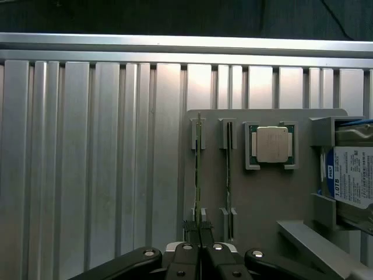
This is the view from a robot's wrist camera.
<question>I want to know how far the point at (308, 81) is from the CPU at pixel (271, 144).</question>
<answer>Taking depth into account, the point at (308, 81) and the CPU at pixel (271, 144) are 10.5 centimetres apart.</answer>
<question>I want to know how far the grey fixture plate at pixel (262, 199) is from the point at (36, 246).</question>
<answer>Taking depth into account, the grey fixture plate at pixel (262, 199) and the point at (36, 246) are 29.5 centimetres apart.</answer>
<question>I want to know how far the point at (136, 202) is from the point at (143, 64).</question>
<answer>Taking depth into account, the point at (136, 202) and the point at (143, 64) are 17.8 centimetres apart.</answer>
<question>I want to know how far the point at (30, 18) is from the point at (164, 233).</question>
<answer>Taking depth into account, the point at (30, 18) and the point at (164, 233) are 135.0 centimetres apart.</answer>
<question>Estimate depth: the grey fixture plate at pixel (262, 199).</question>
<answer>Measured from the camera, the grey fixture plate at pixel (262, 199) is 28.6 centimetres away.</answer>
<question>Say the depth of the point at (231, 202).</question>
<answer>The distance between the lens and the point at (231, 202) is 27.7 centimetres.</answer>
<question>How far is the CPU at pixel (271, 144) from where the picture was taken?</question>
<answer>In camera coordinates, the CPU at pixel (271, 144) has a depth of 27.3 centimetres.</answer>
